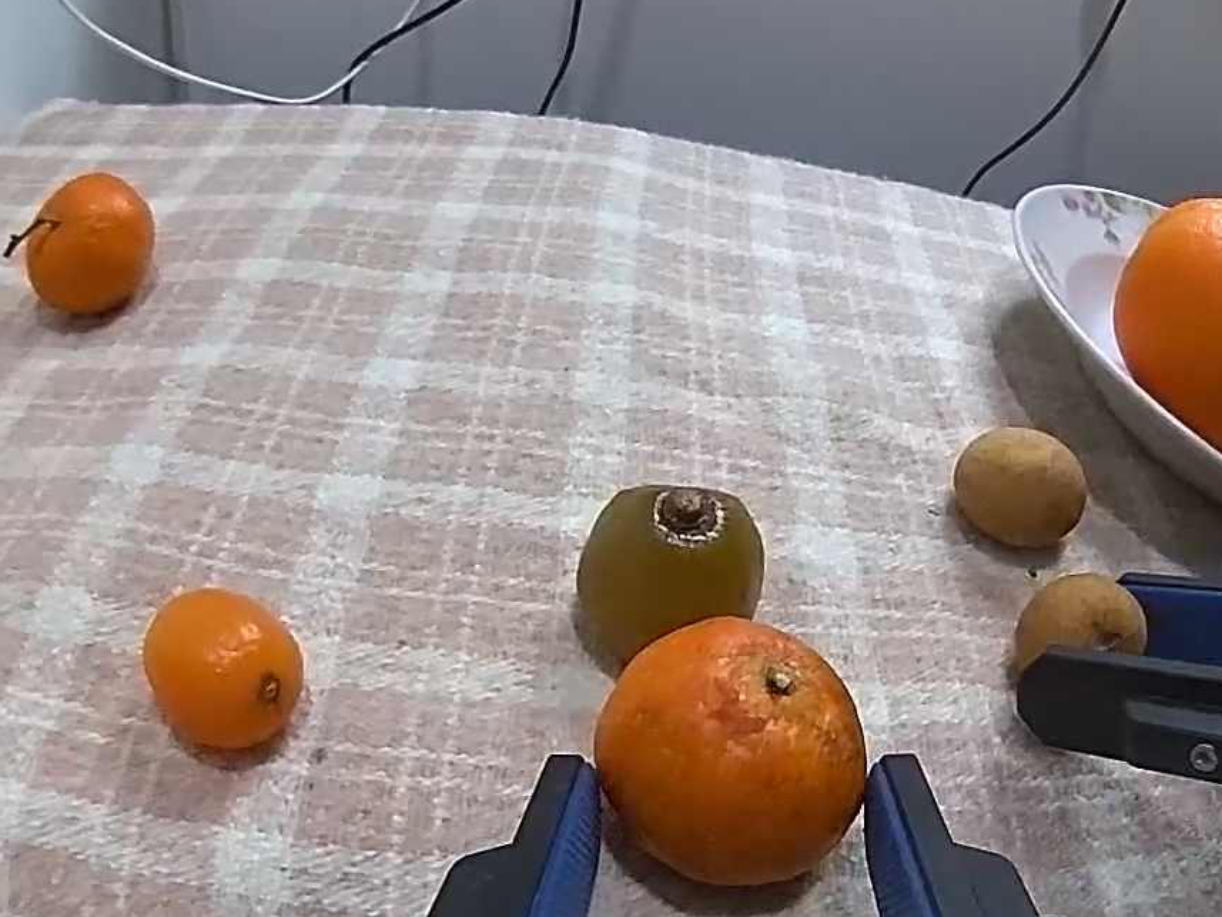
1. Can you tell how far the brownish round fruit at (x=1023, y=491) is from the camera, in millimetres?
approx. 182 millimetres
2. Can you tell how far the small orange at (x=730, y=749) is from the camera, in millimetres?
approx. 109 millimetres
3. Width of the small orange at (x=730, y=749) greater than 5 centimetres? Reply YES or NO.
NO
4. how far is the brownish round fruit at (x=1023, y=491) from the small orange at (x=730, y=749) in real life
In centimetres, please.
approx. 10.4 centimetres
